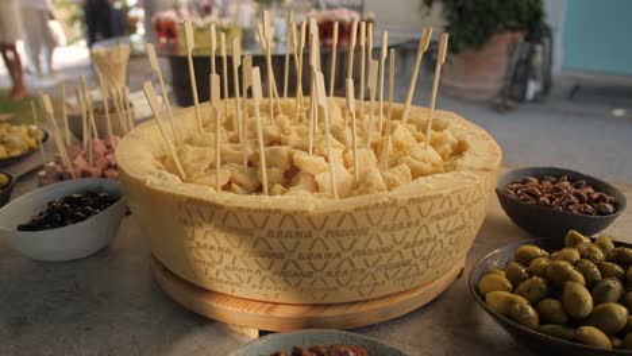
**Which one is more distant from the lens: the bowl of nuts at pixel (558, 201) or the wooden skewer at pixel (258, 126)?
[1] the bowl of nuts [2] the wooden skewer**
[1]

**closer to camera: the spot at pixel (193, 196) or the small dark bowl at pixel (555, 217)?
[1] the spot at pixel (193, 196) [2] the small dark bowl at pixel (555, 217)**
[1]

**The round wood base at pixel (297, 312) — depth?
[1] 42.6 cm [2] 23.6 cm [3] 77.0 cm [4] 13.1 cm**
[3]

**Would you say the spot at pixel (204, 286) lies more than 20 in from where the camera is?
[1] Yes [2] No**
[1]

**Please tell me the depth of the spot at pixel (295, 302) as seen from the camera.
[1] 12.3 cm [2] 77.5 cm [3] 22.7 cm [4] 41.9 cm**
[2]

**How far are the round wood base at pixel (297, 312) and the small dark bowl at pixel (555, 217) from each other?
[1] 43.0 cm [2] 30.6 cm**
[2]

